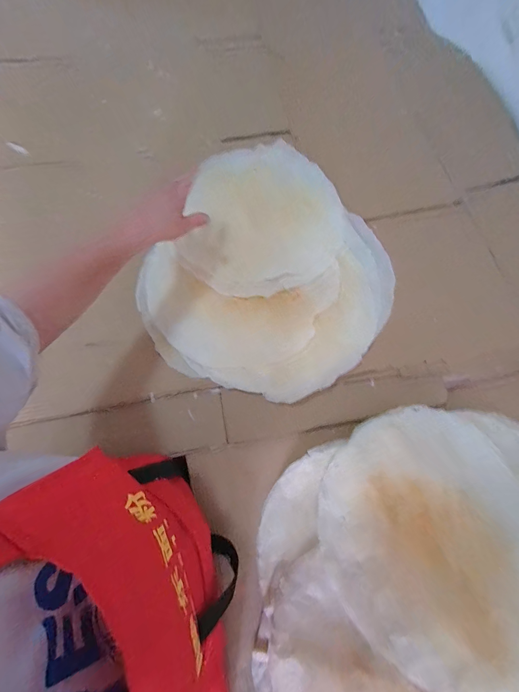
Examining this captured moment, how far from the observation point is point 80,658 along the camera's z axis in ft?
0.582

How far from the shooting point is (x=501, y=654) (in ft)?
1.172

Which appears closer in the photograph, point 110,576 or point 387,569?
point 110,576

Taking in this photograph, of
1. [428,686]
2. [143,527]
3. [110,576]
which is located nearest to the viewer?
[110,576]

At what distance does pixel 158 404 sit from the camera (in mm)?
469

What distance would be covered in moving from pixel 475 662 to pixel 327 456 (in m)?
0.300

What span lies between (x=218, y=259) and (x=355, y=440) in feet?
1.306

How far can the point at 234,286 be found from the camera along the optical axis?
50.0 centimetres

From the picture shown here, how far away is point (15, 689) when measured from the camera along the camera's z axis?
0.146m

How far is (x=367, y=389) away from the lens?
1.607 ft

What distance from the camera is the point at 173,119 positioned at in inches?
33.73

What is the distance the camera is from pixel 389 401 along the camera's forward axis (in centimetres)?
49.1

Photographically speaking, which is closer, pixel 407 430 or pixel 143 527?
pixel 143 527

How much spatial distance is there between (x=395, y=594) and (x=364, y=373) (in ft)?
1.051

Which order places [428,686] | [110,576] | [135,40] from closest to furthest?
[110,576] → [428,686] → [135,40]

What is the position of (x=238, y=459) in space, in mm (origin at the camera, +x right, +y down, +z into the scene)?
(-36, 196, 470)

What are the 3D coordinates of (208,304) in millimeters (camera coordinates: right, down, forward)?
(-94, -76, 499)

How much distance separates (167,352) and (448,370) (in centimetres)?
51.0

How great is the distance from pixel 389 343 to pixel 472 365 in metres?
0.152

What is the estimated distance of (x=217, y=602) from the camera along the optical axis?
337 millimetres

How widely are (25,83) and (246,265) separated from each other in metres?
0.813

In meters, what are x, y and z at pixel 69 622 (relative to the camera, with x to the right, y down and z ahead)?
(-0.127, 0.184, 0.182)

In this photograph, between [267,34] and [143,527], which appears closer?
[143,527]
